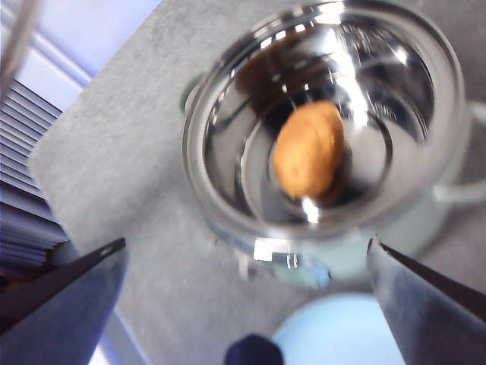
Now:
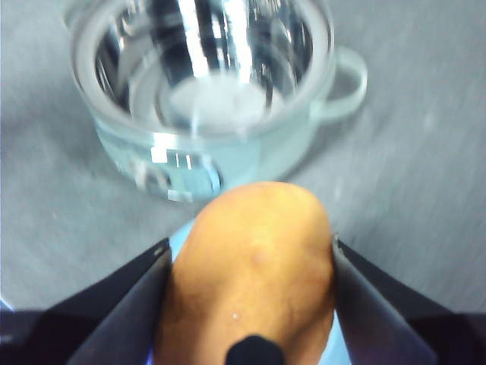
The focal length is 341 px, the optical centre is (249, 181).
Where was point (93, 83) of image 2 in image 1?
[199, 176]
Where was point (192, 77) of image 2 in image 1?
hidden
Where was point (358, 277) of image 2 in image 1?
on the gripper
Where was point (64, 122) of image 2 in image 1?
hidden
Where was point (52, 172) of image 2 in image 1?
[184, 238]
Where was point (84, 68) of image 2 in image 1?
[192, 162]
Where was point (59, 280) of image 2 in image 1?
[187, 347]
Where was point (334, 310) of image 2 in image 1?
on the gripper
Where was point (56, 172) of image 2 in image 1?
[187, 237]
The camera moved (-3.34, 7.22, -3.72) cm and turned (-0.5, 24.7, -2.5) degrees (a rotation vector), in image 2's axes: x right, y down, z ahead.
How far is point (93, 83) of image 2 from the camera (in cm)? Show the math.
In image 1: (199, 176)
Lens distortion: small
Corrected for the turn = (199, 176) rotated by (0.5, -24.7, 2.5) degrees = (28, 166)
Parallax in y = 166 − 83 = 83 px
Pixels from centre = 166 − 181 = -15 px
Depth = (focal length × move down − pixels from centre × move ahead) ÷ parallax = (341 × 7.22 − (-15) × (-3.72)) ÷ 83 = (2462.02 − 55.8) ÷ 83 = 2406.22 ÷ 83 = 29.0 cm
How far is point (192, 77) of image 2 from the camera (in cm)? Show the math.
In image 1: hidden, so can't triangulate
Depth ≈ 41.6 cm
